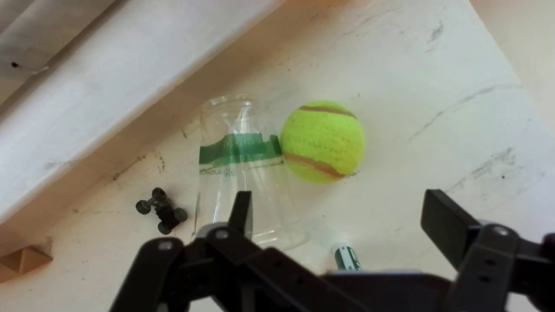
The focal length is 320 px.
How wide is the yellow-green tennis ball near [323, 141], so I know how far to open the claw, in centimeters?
The yellow-green tennis ball near [323, 141]: about 5.8 cm.

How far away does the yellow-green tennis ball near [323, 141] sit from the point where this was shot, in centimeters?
I'd say 21.0 cm.

